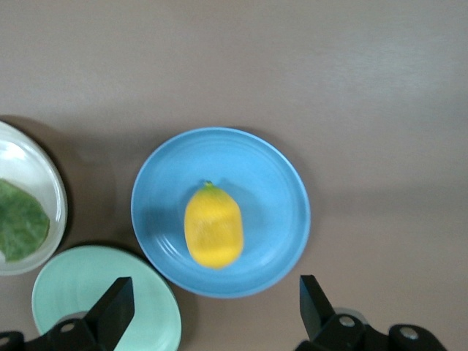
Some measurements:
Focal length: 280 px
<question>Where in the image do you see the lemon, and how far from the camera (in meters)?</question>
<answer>(213,227), 0.28 metres</answer>
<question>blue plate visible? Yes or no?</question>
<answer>Yes</answer>
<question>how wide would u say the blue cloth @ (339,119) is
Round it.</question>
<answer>Can't see any blue cloth</answer>
